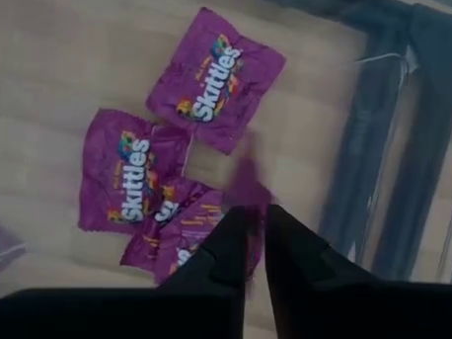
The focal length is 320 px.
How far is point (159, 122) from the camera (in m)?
0.230
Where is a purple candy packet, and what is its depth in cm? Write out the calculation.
Position in the image: (184, 190)
Opposite edges: (130, 265), (191, 180)
Span in pixels = √((191 − 130)² + (265 − 180)²) = 105 px
Actual span ≈ 7.0 cm
Distance from the camera = focal length × actual span ÷ span in pixels = 320 × 7.0 ÷ 105 = 21.3 cm
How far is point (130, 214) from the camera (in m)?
0.223
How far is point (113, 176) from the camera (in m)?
0.218
